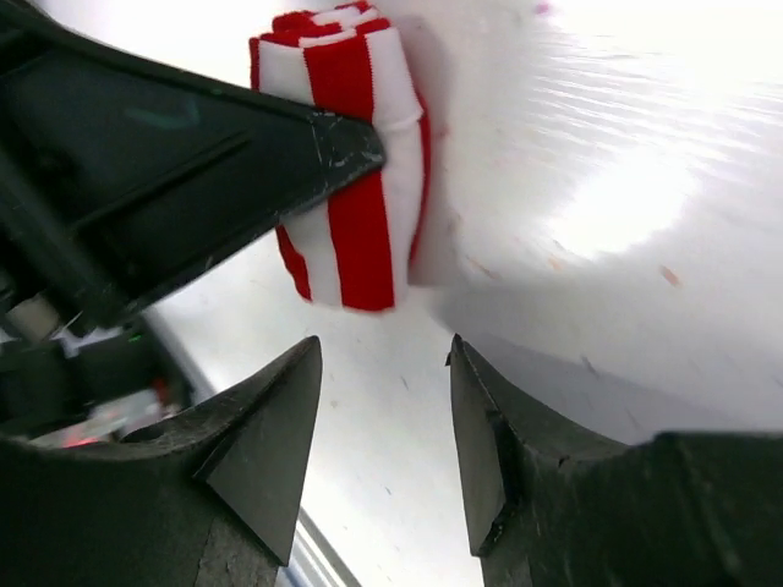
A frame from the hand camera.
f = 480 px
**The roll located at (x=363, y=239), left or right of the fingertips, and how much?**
0.006 m to the left

